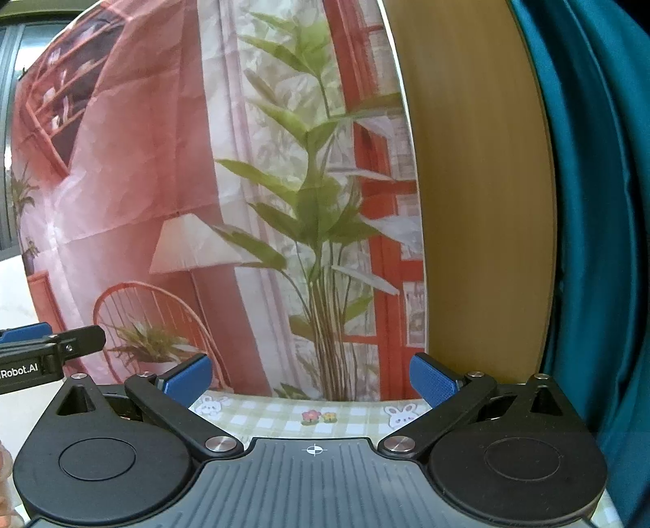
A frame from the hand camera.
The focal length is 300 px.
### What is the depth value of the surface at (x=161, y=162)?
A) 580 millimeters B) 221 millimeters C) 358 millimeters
A)

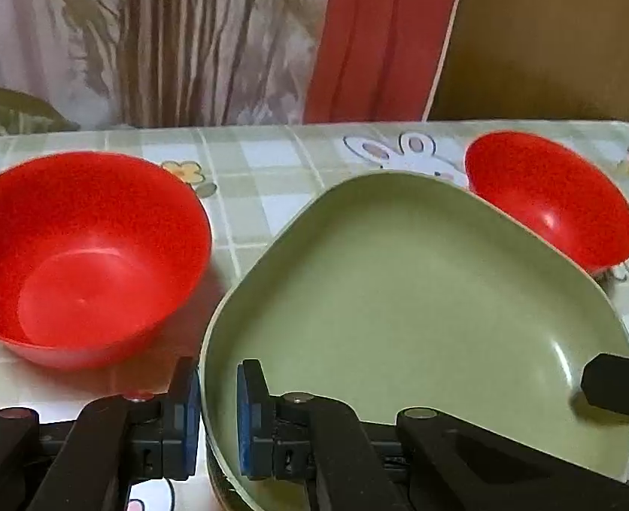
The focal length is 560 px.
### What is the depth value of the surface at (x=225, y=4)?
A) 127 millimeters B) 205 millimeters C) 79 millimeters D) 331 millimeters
D)

